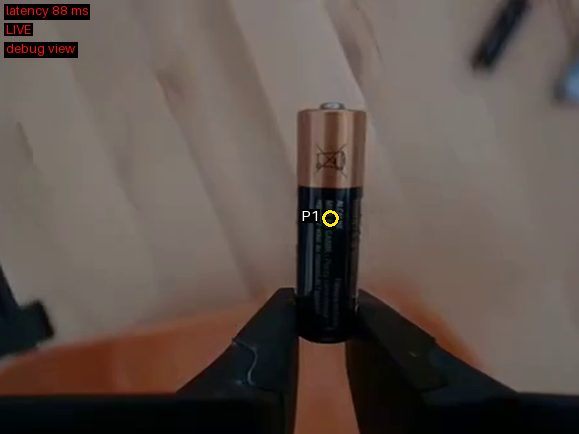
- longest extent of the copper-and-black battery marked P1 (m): 0.05
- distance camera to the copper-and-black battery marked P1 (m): 0.08
